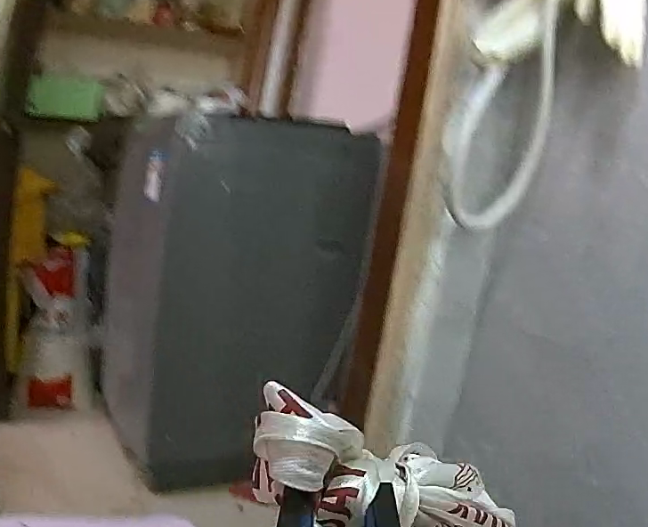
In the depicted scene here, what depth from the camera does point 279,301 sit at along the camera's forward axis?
3.943 ft

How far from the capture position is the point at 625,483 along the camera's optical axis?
0.629 metres

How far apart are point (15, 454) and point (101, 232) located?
701mm

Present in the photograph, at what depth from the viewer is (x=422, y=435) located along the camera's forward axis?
3.133ft

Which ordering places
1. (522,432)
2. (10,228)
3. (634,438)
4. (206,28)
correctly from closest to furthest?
1. (634,438)
2. (522,432)
3. (10,228)
4. (206,28)

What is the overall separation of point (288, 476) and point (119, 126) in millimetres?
1598

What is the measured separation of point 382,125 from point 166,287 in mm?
648

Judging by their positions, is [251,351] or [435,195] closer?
[435,195]

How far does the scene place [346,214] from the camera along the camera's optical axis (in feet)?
4.114

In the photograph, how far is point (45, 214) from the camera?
150.7 cm

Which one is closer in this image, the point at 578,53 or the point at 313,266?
the point at 578,53

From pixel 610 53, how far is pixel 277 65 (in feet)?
4.506

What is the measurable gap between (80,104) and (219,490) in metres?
1.244

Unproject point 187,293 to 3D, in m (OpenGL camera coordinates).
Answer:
(-0.278, -0.056, -1.090)

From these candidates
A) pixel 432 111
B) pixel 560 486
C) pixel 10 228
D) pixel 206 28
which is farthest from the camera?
pixel 206 28

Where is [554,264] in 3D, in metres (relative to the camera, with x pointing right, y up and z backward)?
(0.359, 0.007, -0.802)

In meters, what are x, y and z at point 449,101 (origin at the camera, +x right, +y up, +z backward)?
(0.203, 0.274, -0.863)

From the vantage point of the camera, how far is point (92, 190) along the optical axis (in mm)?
1546

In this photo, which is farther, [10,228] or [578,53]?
[10,228]

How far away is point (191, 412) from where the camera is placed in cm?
114.7

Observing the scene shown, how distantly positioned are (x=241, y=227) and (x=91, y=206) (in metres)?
0.694

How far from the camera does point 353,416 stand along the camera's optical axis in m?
0.989

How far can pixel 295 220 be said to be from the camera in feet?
3.898
